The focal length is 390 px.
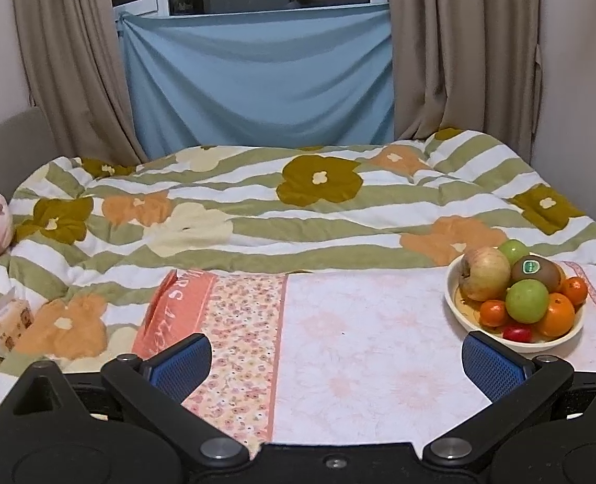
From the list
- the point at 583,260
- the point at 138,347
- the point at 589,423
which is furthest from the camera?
the point at 583,260

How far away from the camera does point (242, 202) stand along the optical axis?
1.144 meters

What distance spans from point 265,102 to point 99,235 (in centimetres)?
91.9

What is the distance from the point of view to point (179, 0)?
1.391 meters

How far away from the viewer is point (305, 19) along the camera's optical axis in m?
1.425

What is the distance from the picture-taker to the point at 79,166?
132.9cm

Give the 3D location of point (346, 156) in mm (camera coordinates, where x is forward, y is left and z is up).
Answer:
(1385, -174, 311)

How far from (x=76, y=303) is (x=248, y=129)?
1.091m

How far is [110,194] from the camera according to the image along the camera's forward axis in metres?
1.172

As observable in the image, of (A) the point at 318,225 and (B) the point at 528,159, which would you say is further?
(B) the point at 528,159

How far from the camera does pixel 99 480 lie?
48mm

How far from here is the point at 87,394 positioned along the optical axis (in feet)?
0.291

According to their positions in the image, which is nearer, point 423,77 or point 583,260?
point 583,260

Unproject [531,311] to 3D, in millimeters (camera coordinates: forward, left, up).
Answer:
(379, -262, -79)

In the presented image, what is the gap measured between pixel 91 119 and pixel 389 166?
49.44 inches

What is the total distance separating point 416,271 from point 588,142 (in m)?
1.075

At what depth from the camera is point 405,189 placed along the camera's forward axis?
1050 millimetres
